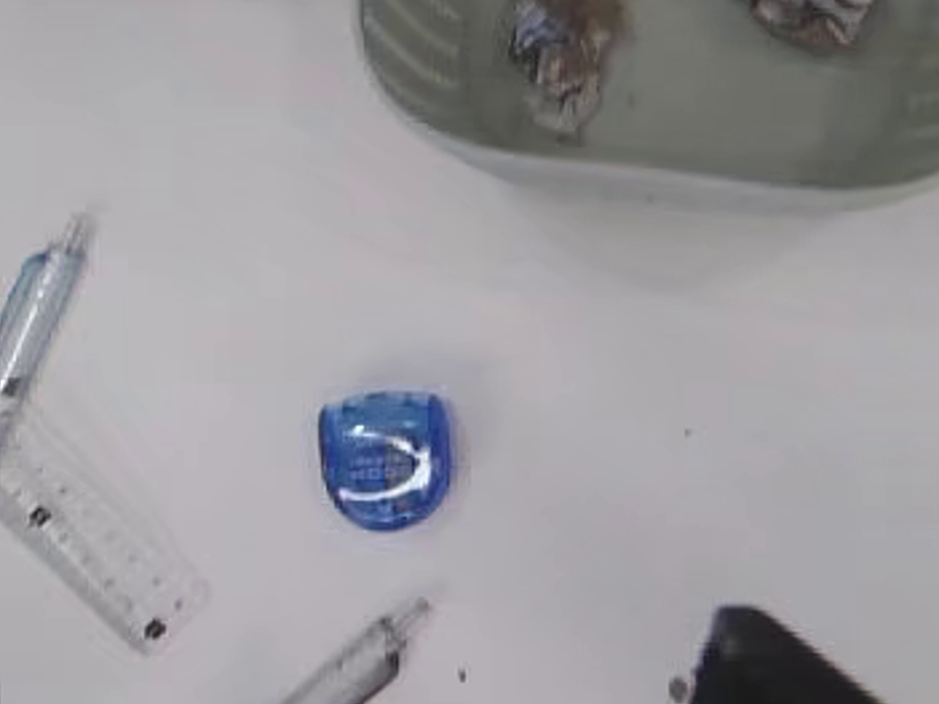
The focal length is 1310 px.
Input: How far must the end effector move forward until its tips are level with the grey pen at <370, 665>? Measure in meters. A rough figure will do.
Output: 0.21 m more.
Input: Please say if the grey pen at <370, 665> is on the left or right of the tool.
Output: I'd say right.
